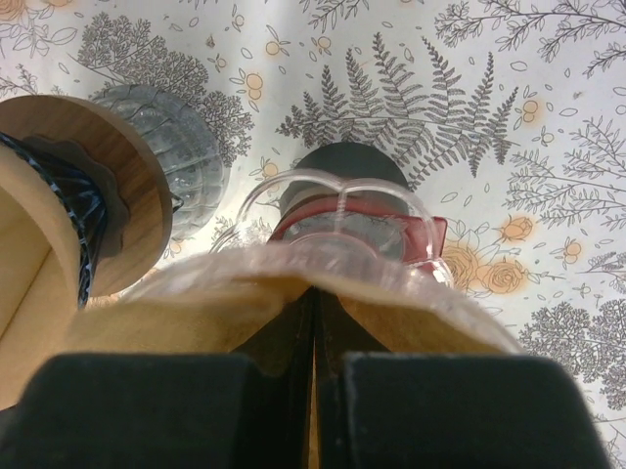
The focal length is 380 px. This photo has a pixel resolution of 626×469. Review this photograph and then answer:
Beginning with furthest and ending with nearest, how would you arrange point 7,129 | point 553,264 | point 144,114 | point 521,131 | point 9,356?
point 553,264 → point 521,131 → point 144,114 → point 7,129 → point 9,356

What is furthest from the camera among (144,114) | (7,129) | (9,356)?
(144,114)

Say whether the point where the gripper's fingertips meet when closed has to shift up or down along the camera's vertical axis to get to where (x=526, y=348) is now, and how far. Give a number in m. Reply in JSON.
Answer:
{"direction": "down", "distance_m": 0.070}

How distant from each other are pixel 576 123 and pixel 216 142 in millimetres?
238

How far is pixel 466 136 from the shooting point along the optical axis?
25.7 centimetres

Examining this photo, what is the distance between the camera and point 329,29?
24.1 centimetres

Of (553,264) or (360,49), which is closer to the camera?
(360,49)

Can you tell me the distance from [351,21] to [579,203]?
0.652 feet

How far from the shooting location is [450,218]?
10.92 inches

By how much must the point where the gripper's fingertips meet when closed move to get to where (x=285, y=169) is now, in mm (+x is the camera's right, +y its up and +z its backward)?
(-21, 69, -126)

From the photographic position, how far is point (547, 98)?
24.4 centimetres

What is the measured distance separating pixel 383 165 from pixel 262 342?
0.196 metres

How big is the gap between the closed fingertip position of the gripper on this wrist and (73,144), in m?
0.125

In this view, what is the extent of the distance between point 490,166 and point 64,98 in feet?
0.819

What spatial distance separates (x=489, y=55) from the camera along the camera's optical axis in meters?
0.238

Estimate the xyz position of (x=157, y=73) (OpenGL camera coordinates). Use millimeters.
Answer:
(-109, 113, -260)

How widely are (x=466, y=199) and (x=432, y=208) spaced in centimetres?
2.4

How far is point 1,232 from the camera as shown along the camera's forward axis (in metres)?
0.165

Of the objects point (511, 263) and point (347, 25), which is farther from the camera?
point (511, 263)

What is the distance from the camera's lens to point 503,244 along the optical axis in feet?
0.921

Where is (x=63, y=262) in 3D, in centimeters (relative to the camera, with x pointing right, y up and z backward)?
(-7.7, -0.7, -11.5)

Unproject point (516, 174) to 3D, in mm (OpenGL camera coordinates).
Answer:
(138, 44, -262)

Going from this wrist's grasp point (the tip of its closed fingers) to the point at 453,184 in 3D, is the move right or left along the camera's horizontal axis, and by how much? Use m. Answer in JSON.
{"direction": "right", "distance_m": 0.098}

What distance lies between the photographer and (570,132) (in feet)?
0.818

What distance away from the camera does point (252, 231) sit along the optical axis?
292 millimetres

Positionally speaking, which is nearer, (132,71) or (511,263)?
(132,71)

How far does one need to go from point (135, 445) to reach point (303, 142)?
0.252 metres
